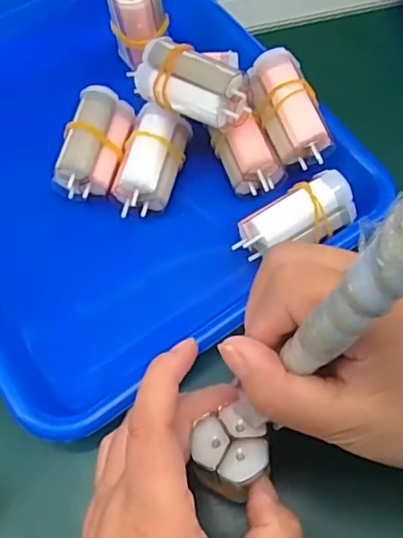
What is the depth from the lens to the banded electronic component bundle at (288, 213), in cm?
33.6
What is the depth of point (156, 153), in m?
0.343
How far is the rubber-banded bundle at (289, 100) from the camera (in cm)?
34.8
